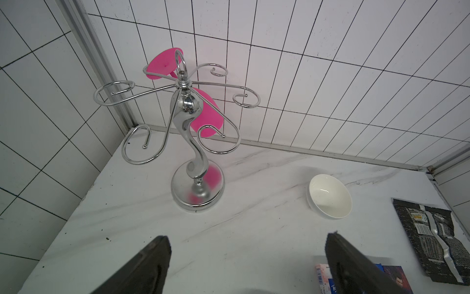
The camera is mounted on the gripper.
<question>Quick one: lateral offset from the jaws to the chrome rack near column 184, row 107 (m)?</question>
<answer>It comes to 0.090 metres left.</answer>
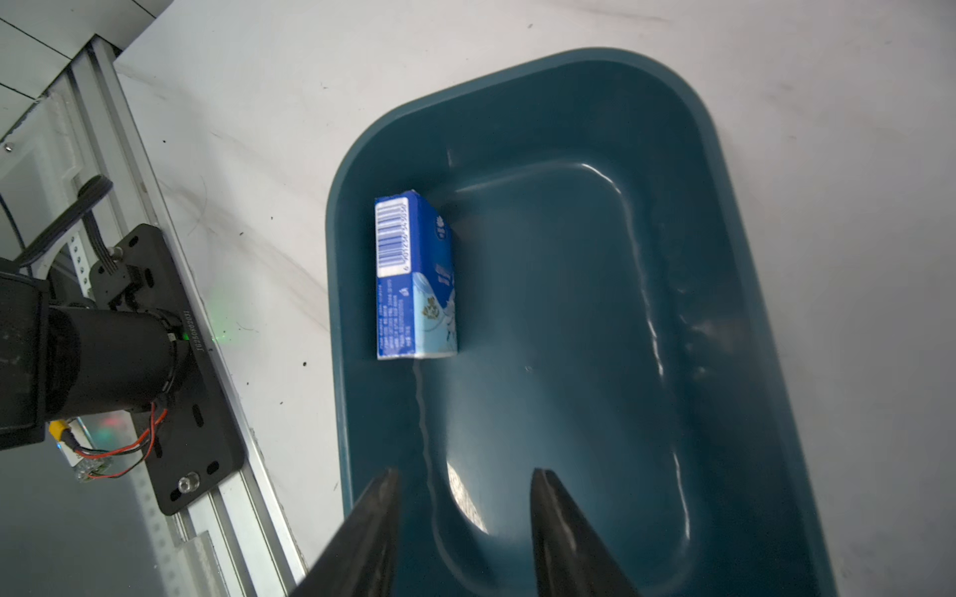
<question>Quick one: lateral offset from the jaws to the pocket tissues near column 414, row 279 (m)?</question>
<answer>It comes to 0.026 metres left.</answer>
